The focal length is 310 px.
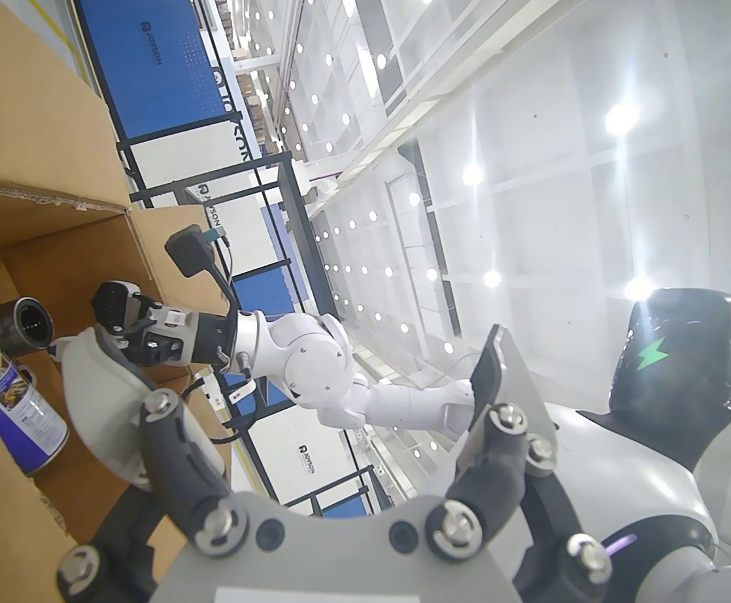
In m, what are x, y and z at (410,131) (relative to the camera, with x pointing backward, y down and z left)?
(-6.007, -3.176, -0.835)

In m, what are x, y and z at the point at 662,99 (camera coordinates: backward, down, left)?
(-3.128, -2.010, -2.958)

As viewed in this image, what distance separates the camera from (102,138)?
11.42 inches

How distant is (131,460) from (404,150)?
6.910 meters

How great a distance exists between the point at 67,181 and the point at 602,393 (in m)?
5.441

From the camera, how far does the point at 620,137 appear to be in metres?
3.529

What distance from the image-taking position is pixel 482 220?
17.038ft

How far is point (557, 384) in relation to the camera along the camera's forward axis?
4717mm

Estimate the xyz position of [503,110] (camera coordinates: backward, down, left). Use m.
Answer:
(-4.513, -2.663, -1.925)

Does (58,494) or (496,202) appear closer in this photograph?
(58,494)

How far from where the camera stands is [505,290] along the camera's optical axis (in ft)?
16.891

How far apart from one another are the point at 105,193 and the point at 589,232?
486.9cm

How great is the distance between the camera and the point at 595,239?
3997 mm

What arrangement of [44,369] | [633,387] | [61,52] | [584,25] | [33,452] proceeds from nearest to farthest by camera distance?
1. [33,452]
2. [44,369]
3. [633,387]
4. [61,52]
5. [584,25]

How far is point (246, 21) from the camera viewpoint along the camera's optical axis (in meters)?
6.726

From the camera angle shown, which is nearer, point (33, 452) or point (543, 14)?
point (33, 452)

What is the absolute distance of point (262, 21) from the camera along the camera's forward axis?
685.0cm

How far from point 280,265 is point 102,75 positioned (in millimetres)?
2145

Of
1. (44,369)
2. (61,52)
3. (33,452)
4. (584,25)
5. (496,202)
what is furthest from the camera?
(496,202)

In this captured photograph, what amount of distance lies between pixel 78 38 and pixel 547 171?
16.918ft

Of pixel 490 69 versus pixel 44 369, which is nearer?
pixel 44 369

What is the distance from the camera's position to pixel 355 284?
8.474 meters

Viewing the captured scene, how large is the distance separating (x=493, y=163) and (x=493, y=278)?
175.9cm
